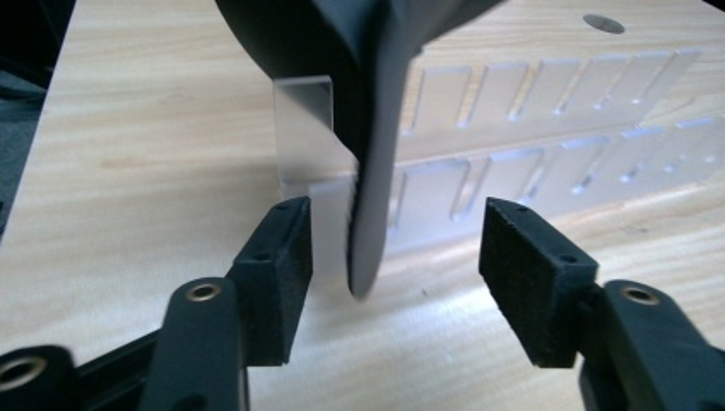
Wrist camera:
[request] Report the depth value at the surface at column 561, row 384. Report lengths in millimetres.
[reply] I'd estimate 183 millimetres.
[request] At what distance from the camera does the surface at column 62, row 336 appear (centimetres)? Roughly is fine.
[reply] Around 15 centimetres.
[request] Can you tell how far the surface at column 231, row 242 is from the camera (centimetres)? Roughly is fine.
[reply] Approximately 22 centimetres.
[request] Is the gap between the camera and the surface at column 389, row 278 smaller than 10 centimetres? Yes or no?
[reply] no
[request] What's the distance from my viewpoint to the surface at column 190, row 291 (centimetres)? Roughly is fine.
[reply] Around 7 centimetres.
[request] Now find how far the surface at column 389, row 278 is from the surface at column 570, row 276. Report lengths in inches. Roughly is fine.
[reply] I get 6 inches.
